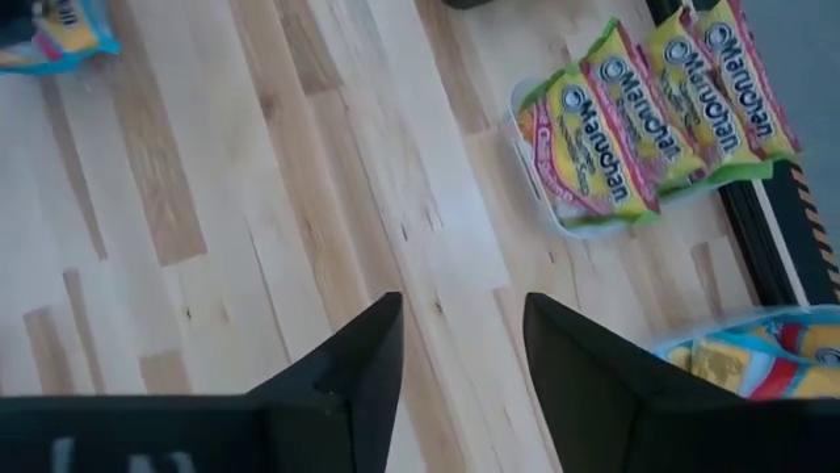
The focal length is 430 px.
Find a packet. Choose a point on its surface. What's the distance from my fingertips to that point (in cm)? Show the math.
Where the fingertips would meet: at (467, 312), depth ≈ 10.9 cm
Packet: at (613, 66), depth ≈ 33.0 cm
Forward = object depth − fingertip depth = 33.0 − 10.9 = 22.1 cm
Right of the fingertips ≈ 13.6 cm
Down from the fingertips ≈ -15.4 cm
Total distance = √(forward² + right² + down²) = √(22.1² + 13.6² + (-15.4)²) = 30.2 cm
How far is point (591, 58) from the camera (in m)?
0.338
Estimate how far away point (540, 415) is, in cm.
39.8
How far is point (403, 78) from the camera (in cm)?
41.5
